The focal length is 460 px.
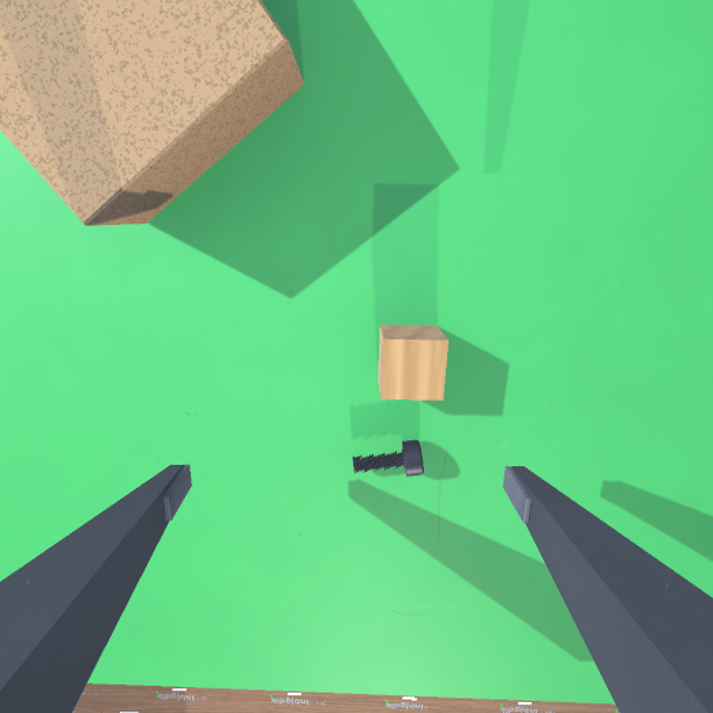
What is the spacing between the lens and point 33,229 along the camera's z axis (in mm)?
178

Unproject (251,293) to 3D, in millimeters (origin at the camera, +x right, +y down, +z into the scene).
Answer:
(-43, -25, 186)

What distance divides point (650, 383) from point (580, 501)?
0.062 m

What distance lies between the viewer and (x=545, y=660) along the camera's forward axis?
24.4 centimetres

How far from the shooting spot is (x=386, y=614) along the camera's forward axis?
0.769 ft

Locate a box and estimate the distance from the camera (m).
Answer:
[124, 82], 0.125 m

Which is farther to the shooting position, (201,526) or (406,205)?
(201,526)

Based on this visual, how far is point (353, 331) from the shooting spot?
0.191 m

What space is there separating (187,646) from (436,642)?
132mm

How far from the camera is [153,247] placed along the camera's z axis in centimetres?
18.1

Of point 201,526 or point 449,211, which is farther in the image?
point 201,526

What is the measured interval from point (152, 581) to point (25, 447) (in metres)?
0.089

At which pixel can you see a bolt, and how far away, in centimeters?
(398, 458), 19.8 centimeters

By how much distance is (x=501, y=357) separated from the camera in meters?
0.195

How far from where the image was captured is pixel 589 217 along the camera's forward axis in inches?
7.04

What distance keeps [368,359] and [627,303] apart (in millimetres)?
107

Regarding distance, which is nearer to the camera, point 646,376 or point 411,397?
point 411,397

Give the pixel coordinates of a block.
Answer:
(412, 361)

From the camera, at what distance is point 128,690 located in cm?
138.5

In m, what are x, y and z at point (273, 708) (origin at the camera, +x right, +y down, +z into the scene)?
(-0.258, 1.090, 1.409)
